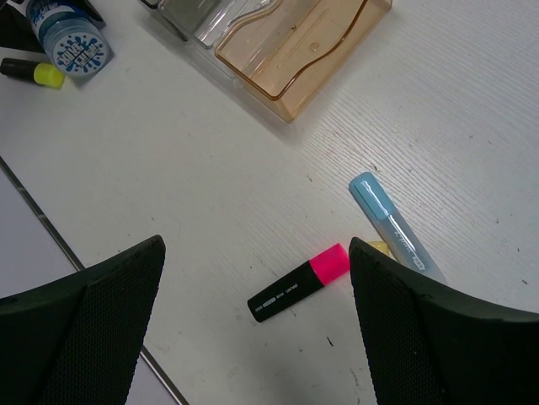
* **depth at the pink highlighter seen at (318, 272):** 29 cm
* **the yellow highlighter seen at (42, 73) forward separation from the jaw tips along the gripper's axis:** 31 cm
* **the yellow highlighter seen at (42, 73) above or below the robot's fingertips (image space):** above
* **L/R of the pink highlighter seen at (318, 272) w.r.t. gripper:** right
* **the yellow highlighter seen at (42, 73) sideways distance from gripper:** 28 cm left
